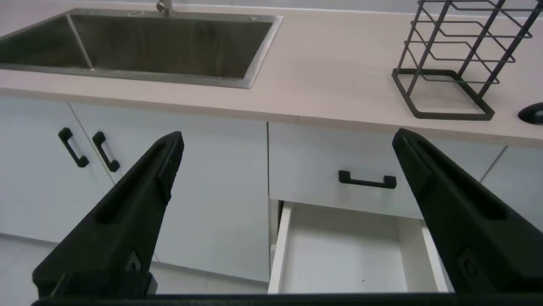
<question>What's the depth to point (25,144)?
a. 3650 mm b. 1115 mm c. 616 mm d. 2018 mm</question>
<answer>c</answer>
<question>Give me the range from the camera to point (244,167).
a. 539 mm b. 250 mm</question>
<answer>a</answer>
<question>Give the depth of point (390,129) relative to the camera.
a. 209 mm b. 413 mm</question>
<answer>b</answer>
